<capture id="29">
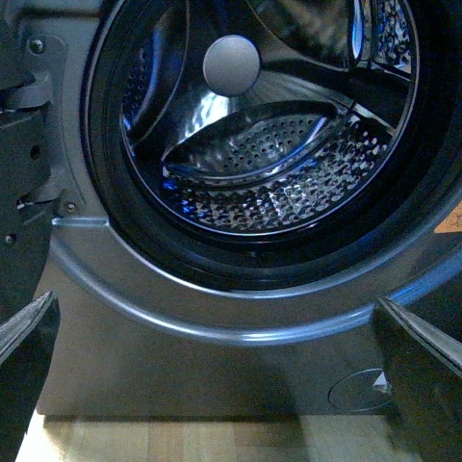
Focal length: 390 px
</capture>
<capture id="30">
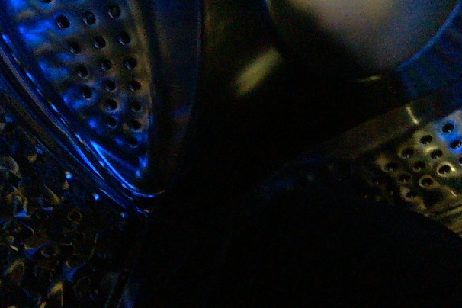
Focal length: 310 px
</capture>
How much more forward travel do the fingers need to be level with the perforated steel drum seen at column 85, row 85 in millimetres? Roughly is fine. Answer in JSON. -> {"answer_mm": 148}
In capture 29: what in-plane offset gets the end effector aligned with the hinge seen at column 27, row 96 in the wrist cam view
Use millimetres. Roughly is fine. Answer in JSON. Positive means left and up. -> {"left_mm": 129, "up_mm": 11}
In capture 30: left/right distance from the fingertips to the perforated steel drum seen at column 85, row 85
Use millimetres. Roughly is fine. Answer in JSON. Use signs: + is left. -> {"left_mm": 131}
